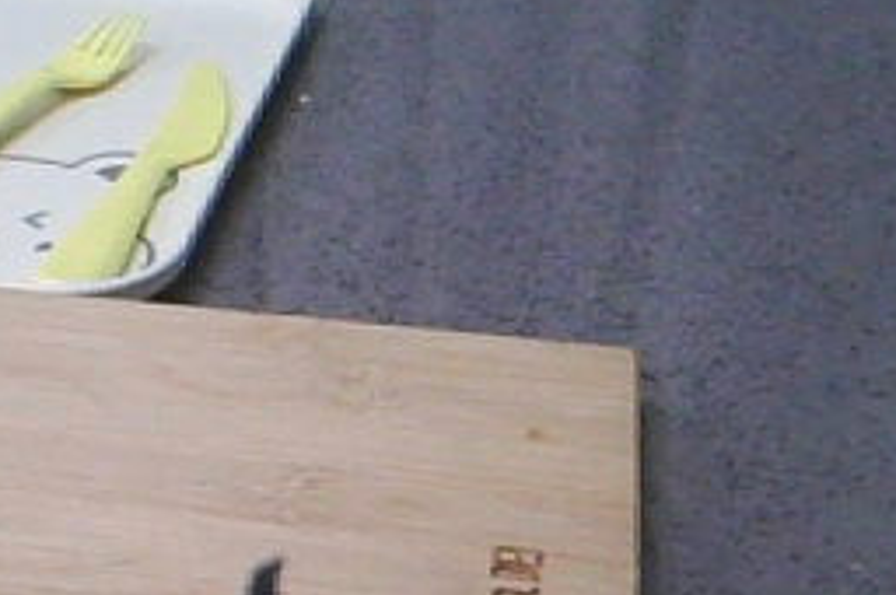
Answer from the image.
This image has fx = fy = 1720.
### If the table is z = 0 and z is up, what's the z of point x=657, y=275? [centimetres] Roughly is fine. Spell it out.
zero centimetres

